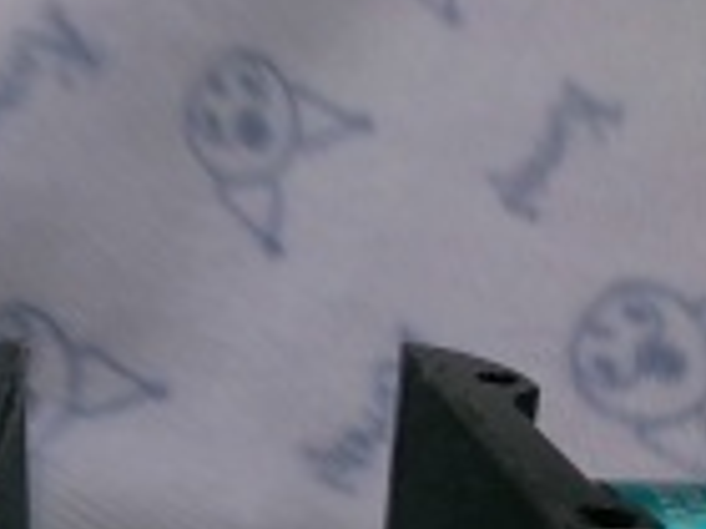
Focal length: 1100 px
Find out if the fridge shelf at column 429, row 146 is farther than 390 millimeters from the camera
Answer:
not visible
At which pixel can you see the fabric, and how far away, in mm?
Answer:
column 607, row 83, 175 millimeters
